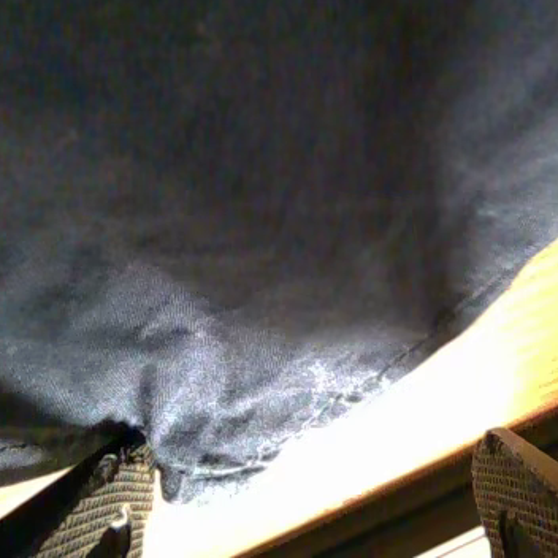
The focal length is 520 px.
- If you want to line up with the garment at pixel x=178, y=200, is it a left or a right move?
- left
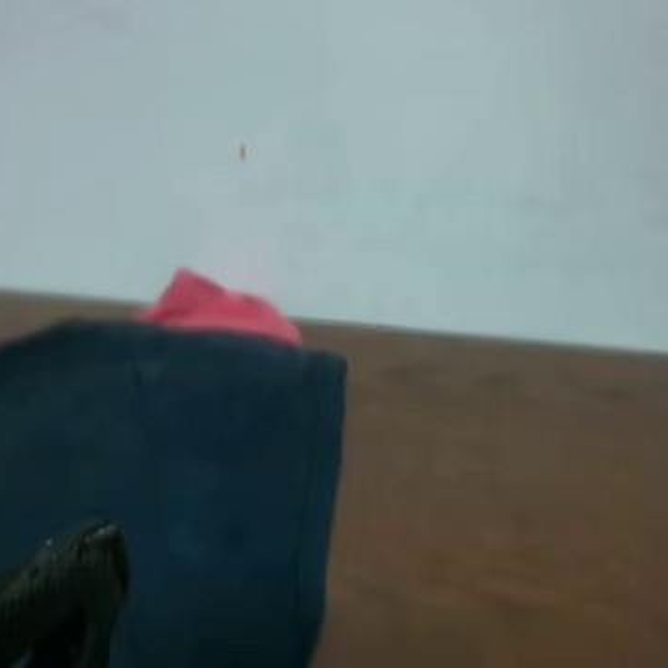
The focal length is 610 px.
- If you want to line up with the cloth at pixel x=153, y=427, is it a left or a right move?
- left
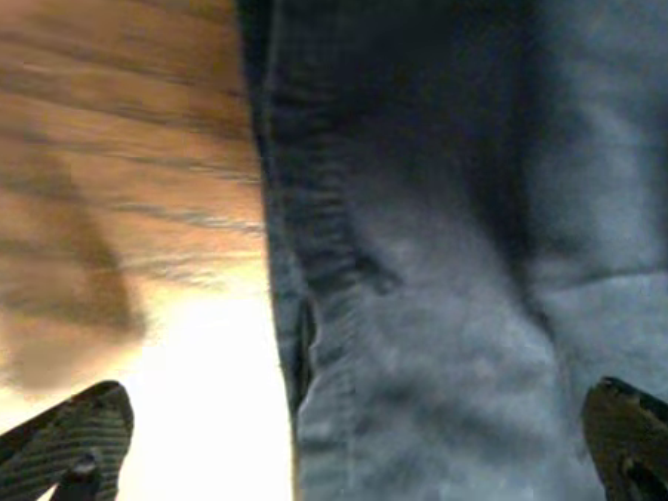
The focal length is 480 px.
- If you want to line up with the garment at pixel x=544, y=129, is it a left or a right move?
- right
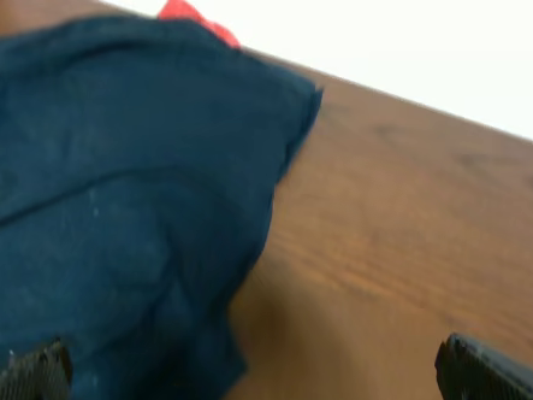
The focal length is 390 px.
- If you want to line up with the garment at pixel x=80, y=160, is it a left or a right move?
- left
